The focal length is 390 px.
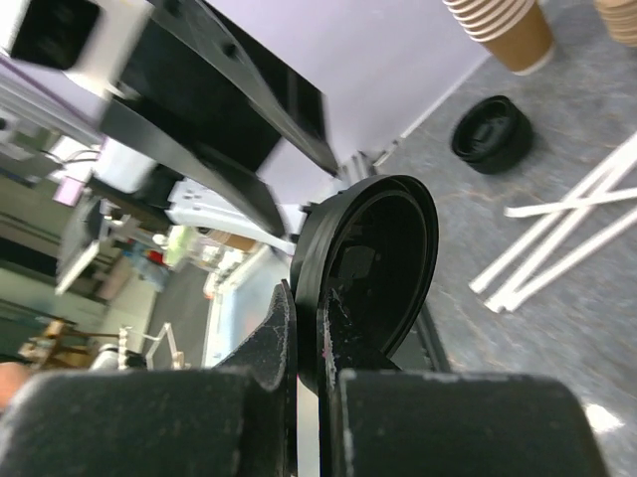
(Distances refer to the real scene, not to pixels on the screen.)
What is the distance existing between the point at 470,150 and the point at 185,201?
0.40 m

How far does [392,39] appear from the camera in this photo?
68.9 cm

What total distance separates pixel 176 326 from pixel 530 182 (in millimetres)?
3854

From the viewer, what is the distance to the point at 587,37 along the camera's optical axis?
50.2cm

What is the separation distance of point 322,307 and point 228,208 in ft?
1.52

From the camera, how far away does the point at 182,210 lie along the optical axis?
560 millimetres

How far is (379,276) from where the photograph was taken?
0.603ft

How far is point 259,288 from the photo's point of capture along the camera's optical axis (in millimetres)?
907

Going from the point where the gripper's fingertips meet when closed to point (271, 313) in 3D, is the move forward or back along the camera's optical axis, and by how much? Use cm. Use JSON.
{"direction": "back", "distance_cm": 4.0}

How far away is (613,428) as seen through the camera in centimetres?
30.8

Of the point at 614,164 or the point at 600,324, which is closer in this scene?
the point at 600,324

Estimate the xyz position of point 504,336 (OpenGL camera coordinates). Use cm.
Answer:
(19.9, -10.3, -41.0)

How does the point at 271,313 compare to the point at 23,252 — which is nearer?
the point at 271,313

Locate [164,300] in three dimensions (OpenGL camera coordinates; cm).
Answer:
(-179.7, -72.6, -458.7)

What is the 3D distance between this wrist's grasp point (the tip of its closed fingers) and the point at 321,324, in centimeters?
4.6

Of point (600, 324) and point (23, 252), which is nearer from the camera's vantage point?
point (600, 324)

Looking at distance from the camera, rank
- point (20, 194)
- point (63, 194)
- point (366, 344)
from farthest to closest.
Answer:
point (20, 194)
point (63, 194)
point (366, 344)

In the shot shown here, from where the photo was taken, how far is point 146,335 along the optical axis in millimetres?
4499

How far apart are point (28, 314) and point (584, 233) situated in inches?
227.30

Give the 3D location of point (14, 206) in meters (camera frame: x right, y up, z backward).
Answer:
(-3.652, 0.401, -4.650)

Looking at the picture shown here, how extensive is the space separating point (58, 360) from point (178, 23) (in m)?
5.33

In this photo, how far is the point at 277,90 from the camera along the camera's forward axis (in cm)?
20.5

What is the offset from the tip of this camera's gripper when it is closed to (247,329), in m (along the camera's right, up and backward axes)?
(-0.152, -0.179, -0.713)

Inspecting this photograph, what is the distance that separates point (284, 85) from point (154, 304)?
5.18 metres

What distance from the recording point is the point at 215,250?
1.11 meters

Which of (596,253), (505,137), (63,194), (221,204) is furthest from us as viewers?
(63,194)

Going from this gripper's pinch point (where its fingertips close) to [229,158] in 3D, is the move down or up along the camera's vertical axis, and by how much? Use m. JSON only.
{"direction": "up", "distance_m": 0.070}
